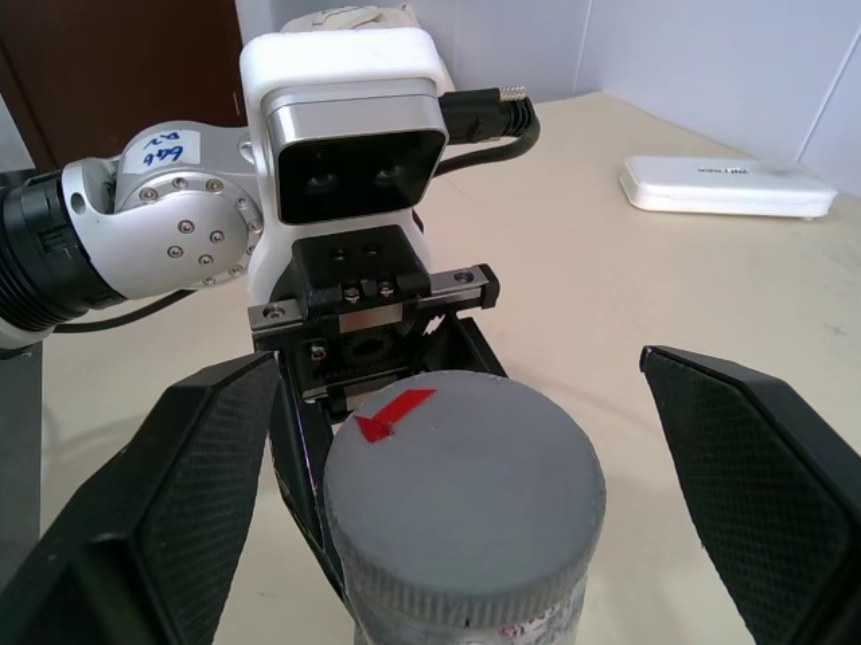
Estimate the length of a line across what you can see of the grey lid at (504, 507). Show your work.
Real size ≈ 4.5 cm
Edges: (324, 507), (604, 507)
Apparent size = 604 - 324 = 280 px
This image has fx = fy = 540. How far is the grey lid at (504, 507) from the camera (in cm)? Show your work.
Depth = focal length * real size / apparent size = 540 * 4.5 / 280 = 8.7 cm
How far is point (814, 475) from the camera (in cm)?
6.0
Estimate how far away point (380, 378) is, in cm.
17.5
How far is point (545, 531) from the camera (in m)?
0.081
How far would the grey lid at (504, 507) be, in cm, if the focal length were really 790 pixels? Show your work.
Depth = focal length * real size / apparent size = 790 * 4.5 / 280 = 12.7 cm
